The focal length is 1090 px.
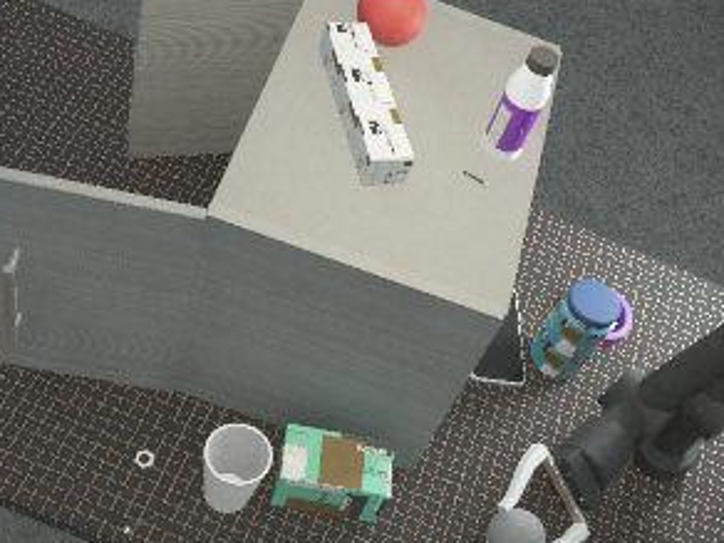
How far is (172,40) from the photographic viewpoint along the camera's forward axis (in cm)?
133.3

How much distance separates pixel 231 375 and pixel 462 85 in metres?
0.418

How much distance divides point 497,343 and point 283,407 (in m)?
0.328

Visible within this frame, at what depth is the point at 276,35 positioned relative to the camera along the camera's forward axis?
54.14 inches

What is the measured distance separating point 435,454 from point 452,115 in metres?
0.412

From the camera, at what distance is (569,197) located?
2.933 metres

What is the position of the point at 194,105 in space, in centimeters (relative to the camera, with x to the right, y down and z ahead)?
(-21.8, -21.6, 143.3)

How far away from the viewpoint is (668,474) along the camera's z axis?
4.440 ft

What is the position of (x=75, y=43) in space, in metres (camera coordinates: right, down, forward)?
(-0.412, -0.327, 1.587)

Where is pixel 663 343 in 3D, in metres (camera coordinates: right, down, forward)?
(0.421, 0.101, 1.513)

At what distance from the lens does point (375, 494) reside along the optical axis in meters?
1.187

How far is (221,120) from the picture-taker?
147.1 centimetres

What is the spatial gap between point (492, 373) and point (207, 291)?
1.458ft

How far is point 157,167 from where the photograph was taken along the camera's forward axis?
1485 millimetres

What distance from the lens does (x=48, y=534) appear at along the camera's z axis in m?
2.046

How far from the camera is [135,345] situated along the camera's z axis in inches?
47.52
